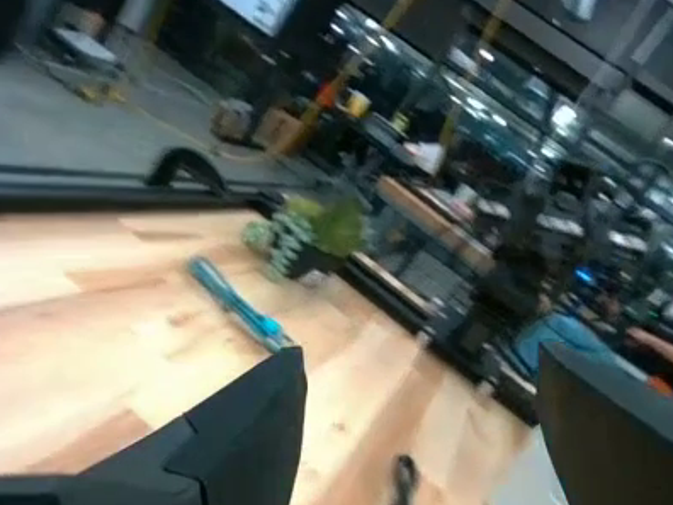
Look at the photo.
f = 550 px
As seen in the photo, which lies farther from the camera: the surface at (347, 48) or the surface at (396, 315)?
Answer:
The surface at (347, 48)
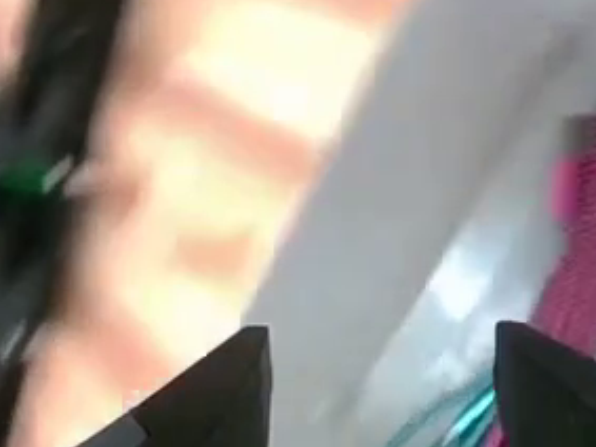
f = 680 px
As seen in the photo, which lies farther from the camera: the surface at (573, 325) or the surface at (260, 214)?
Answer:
The surface at (260, 214)
